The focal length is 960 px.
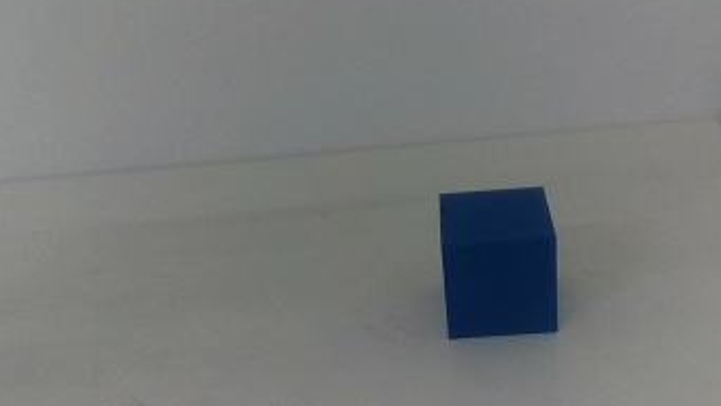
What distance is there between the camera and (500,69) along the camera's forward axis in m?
0.650

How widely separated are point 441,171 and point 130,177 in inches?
8.41

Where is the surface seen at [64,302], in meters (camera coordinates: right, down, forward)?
(-0.156, 0.053, 0.519)

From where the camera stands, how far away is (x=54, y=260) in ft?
1.859

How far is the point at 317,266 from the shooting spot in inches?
20.82

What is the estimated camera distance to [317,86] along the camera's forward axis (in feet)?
2.155

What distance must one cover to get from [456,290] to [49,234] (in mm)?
282

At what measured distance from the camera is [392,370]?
0.433m

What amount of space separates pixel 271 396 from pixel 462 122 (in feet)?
0.993

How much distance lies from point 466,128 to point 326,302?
22.4cm

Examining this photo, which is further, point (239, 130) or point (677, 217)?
point (239, 130)

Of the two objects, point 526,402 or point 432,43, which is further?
point 432,43

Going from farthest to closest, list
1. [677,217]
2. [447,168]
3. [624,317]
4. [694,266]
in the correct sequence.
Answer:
[447,168]
[677,217]
[694,266]
[624,317]

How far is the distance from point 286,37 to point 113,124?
13.5 cm

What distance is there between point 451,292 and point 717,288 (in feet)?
0.450

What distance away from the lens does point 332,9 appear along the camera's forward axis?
0.633 meters

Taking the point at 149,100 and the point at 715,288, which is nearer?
the point at 715,288

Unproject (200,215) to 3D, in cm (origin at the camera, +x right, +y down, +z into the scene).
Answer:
(-9.9, 0.8, 60.1)

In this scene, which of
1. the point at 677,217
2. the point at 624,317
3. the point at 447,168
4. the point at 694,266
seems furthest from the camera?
the point at 447,168

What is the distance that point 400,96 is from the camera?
66.0cm

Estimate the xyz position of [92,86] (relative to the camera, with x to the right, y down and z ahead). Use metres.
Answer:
(-0.180, -0.079, 0.660)

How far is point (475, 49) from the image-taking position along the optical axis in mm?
645

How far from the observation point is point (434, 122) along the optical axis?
66.8cm
